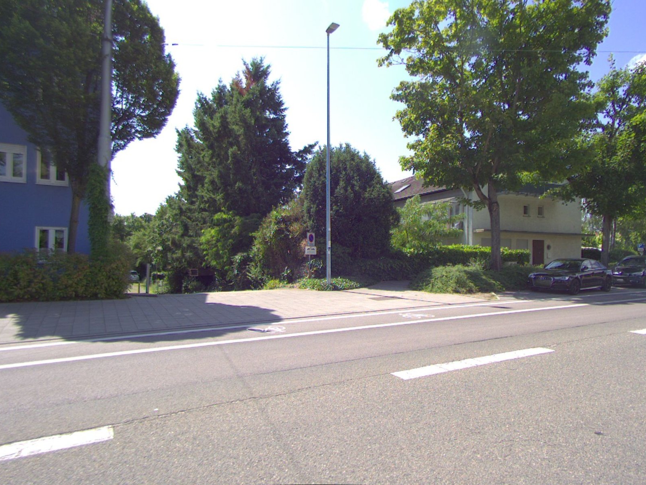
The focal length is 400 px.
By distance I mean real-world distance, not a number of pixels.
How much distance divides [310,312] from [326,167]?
724 cm

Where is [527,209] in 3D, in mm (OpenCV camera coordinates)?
(16635, -2625, 32492)

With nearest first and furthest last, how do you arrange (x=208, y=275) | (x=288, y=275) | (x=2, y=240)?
(x=2, y=240) → (x=288, y=275) → (x=208, y=275)

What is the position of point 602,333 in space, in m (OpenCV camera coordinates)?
(4.91, 1.54, 7.00)

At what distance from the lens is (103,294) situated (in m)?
11.8

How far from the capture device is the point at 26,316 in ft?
29.1

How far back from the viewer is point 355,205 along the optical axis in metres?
18.4

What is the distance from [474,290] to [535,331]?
905 cm

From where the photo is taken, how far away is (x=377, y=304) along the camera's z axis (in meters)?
11.8

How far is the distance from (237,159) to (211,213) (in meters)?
3.99

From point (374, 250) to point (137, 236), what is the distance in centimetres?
4027

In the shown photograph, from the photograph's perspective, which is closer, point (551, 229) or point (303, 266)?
point (303, 266)

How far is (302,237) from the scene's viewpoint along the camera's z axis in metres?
18.7

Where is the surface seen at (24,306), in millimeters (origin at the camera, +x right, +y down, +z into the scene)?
(-7380, 1521, 9789)

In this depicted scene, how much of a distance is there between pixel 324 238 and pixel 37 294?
11.0 meters

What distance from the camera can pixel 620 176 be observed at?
22.6 metres

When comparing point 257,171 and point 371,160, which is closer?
point 371,160

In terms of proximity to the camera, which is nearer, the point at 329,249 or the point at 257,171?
the point at 329,249

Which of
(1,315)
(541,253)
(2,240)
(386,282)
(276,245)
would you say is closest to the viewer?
(1,315)

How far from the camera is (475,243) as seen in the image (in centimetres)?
2797

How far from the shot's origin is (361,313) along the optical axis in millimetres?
9947

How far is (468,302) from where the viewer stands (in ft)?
40.8

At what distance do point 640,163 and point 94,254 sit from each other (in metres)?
27.8
